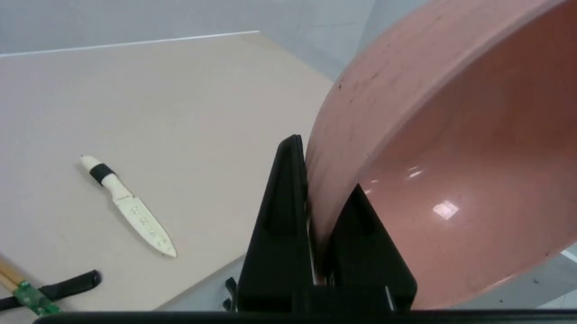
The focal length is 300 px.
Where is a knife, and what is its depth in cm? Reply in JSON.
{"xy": [126, 211], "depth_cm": 35.5}
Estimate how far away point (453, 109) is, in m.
0.125
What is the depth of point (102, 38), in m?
0.596
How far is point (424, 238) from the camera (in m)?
0.149
